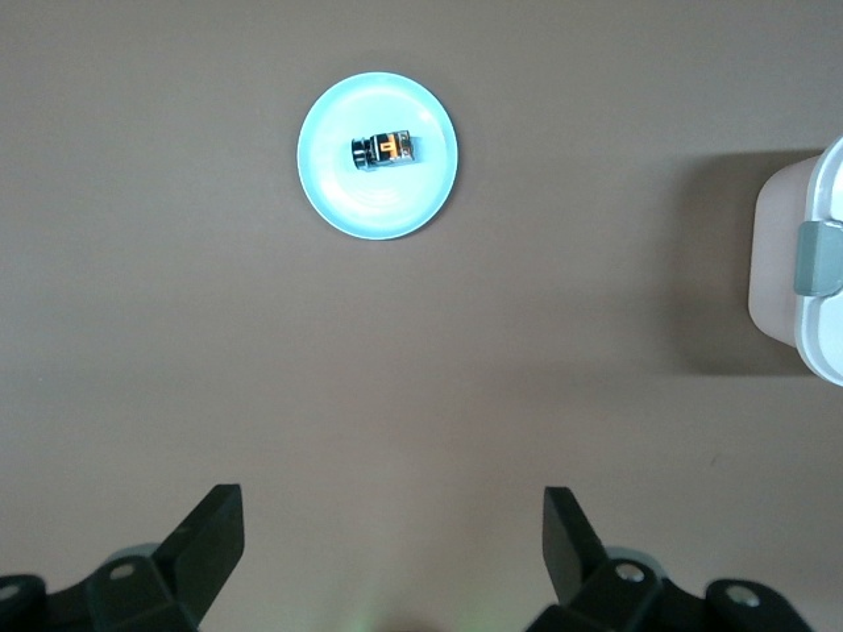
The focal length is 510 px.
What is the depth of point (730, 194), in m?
0.58
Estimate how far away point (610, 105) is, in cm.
57.2
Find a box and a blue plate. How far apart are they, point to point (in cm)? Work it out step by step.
Box: at (790, 263), depth ≈ 48.9 cm
Blue plate: at (344, 184), depth ≈ 60.3 cm
Gap in the image plane ≈ 46.1 cm
Depth gap = 60.3 - 48.9 = 11.4 cm
Distance = √(gap in the image plane² + depth gap²) = √(46.1² + 11.4²) = 47.5 cm
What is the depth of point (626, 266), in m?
0.60
